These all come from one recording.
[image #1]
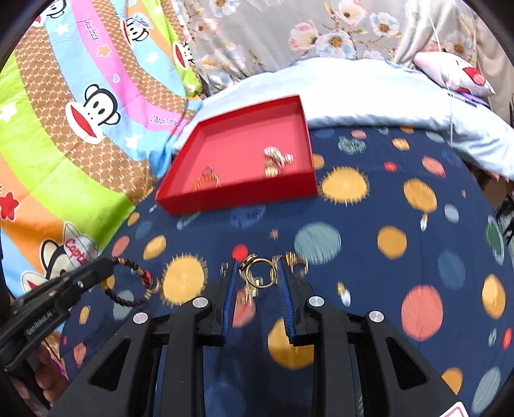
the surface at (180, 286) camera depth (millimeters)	213
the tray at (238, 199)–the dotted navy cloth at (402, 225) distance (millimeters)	206
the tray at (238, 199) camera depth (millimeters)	263
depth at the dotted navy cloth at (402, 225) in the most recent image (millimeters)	178
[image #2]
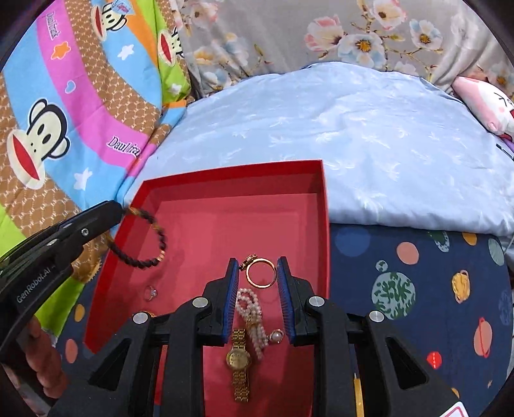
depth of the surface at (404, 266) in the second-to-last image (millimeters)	148
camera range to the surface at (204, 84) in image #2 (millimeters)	818
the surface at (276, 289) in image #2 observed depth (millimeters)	173
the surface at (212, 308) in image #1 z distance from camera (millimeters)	78
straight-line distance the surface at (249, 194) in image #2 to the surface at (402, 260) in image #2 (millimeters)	196
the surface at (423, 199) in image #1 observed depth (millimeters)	187
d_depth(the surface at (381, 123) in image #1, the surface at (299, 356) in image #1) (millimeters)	197
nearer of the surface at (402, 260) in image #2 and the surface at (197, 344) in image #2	surface at (197, 344) in image #2
